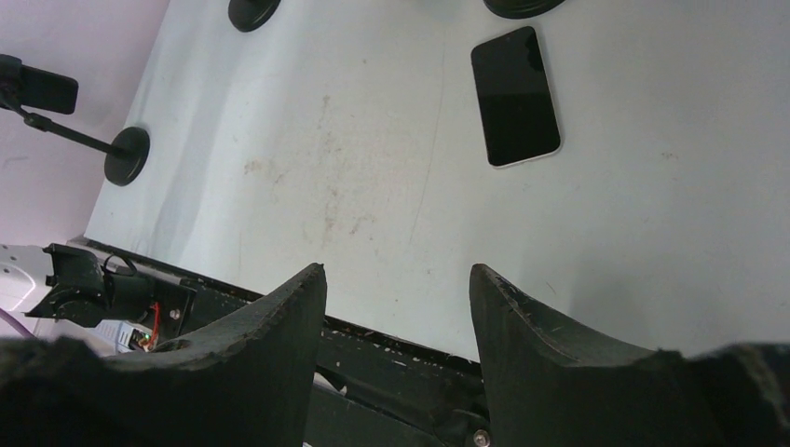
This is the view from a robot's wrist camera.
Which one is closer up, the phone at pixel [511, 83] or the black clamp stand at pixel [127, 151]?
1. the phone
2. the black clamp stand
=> 1
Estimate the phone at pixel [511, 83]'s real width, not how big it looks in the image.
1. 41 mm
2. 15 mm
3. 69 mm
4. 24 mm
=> 3
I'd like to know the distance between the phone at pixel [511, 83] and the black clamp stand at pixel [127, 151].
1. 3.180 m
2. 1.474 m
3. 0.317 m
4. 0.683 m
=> 4
